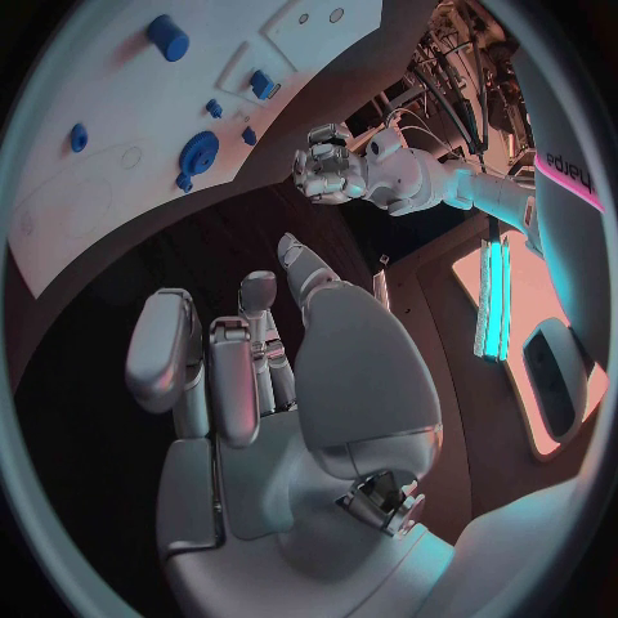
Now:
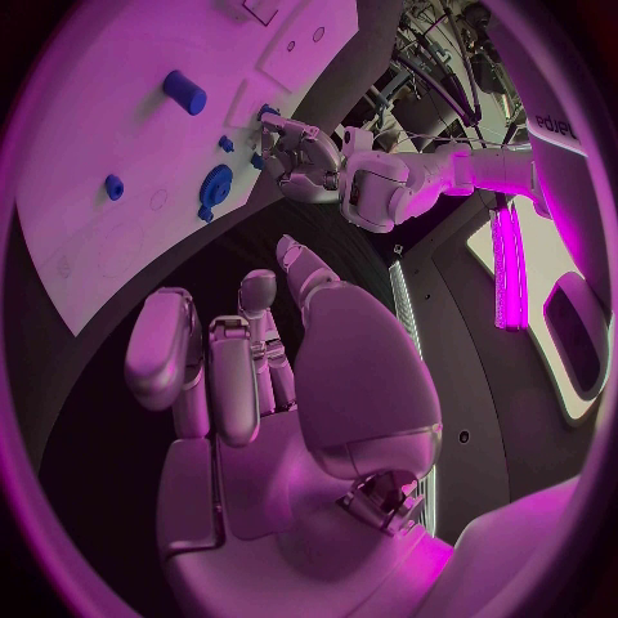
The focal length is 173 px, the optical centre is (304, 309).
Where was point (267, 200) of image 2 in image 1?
[257, 182]
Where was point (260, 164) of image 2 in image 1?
[253, 140]
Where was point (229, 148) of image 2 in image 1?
[217, 114]
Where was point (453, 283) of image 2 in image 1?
[435, 303]
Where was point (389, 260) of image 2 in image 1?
[374, 268]
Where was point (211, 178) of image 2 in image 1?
[194, 143]
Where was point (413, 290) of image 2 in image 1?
[395, 302]
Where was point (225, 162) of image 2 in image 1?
[212, 130]
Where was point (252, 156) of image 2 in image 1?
[245, 129]
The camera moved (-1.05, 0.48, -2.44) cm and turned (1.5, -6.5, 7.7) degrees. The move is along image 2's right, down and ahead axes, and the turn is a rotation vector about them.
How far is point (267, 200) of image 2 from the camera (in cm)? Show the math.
In image 1: (257, 182)
Lens distortion: too large to triangulate
Depth ≈ 53.4 cm
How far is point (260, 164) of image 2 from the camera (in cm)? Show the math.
In image 1: (253, 140)
Lens distortion: too large to triangulate
Depth ≈ 26.9 cm
